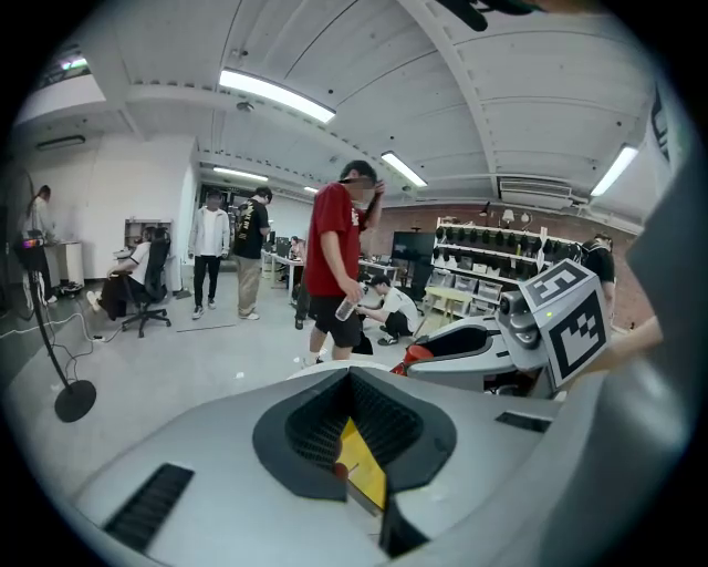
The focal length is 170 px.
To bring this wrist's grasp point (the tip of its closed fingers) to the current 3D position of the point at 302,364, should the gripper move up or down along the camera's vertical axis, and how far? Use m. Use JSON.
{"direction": "down", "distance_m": 0.736}

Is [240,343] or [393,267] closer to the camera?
[240,343]

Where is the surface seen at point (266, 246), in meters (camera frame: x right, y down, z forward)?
(-2.326, -0.957, 4.044)

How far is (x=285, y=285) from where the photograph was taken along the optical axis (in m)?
3.955

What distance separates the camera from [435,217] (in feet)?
12.285

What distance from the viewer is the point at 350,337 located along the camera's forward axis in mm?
1003

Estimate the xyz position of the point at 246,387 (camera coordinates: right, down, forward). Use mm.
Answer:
(-856, 827, 1056)

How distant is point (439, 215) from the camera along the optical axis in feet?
12.024

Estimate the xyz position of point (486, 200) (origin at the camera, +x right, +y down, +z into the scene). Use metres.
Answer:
(2.871, -1.784, 2.865)

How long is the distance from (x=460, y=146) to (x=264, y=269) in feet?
17.359

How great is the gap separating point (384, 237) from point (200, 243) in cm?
431.9

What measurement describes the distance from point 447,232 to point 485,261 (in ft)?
3.063

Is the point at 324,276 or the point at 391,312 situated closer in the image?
the point at 324,276

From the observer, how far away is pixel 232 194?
417.5 cm

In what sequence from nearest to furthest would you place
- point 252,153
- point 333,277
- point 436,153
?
1. point 333,277
2. point 436,153
3. point 252,153

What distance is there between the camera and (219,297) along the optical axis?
2502 millimetres

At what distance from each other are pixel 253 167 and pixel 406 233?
4090 mm

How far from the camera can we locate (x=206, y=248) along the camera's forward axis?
70.85 inches

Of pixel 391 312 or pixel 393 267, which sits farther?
pixel 393 267

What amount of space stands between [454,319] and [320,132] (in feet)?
13.315

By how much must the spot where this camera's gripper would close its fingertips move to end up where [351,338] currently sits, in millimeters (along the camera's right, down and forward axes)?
(-28, 293, 897)

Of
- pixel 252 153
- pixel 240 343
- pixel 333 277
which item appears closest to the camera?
pixel 333 277

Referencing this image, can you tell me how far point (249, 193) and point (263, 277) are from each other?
9.068ft

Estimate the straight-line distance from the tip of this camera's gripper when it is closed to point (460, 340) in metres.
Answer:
0.139

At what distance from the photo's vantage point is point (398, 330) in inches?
78.36

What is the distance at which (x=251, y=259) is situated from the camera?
1820mm

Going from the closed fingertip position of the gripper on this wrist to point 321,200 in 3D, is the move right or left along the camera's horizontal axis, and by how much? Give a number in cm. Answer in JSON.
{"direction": "left", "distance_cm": 17.9}
